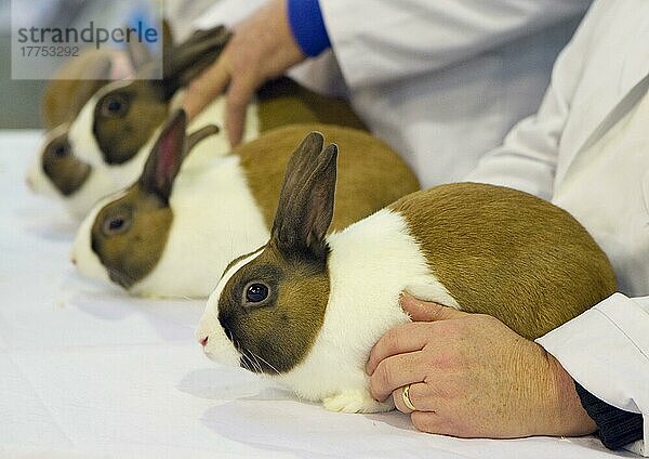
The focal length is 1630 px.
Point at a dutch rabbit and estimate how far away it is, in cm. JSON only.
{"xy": [385, 258], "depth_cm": 111.5}
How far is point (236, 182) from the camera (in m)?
1.416
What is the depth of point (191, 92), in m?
1.656
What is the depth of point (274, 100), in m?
1.631
